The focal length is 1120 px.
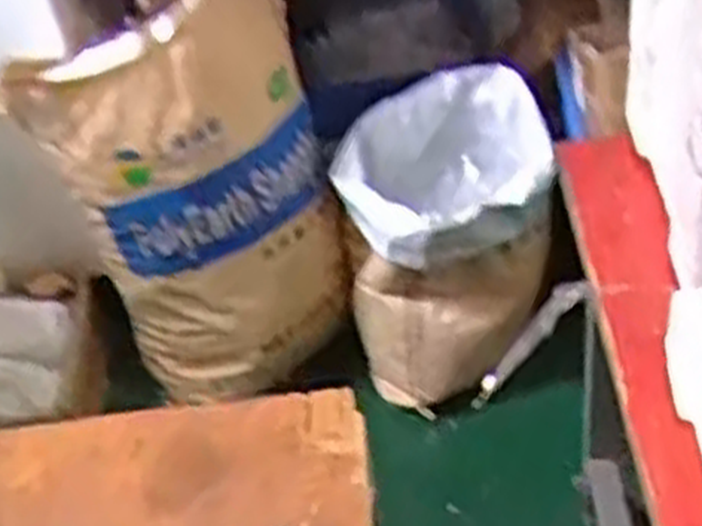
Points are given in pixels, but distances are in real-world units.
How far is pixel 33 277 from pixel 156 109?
1.658 feet

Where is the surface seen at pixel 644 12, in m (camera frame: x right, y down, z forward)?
(0.271, -0.231, 1.031)

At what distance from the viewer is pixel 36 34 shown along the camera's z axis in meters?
1.660

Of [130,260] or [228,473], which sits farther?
[130,260]

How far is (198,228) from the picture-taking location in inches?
62.74

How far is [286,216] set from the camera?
5.413ft

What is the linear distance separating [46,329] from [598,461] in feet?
2.921

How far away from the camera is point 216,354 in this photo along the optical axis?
173.5 cm

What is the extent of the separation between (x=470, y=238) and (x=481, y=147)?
208 millimetres

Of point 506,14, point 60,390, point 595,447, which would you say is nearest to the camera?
point 595,447

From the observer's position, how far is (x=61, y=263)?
1.855 metres

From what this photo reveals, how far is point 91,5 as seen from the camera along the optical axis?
5.384ft

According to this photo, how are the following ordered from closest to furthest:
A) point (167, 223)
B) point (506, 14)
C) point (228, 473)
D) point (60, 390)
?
point (228, 473), point (167, 223), point (60, 390), point (506, 14)

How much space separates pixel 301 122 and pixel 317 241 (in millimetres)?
180

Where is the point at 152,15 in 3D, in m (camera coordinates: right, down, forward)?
(-0.271, -0.338, 1.564)

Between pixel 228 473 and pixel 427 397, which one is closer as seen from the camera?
pixel 228 473

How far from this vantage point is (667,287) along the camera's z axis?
0.931 metres

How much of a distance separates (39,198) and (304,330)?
46.7 centimetres

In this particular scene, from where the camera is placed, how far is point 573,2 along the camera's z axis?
1913 millimetres

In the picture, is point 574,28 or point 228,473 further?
point 574,28

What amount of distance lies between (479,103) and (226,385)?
602 millimetres

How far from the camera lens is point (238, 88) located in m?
1.620

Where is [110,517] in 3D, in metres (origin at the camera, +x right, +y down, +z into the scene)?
(-0.196, 0.208, 0.916)
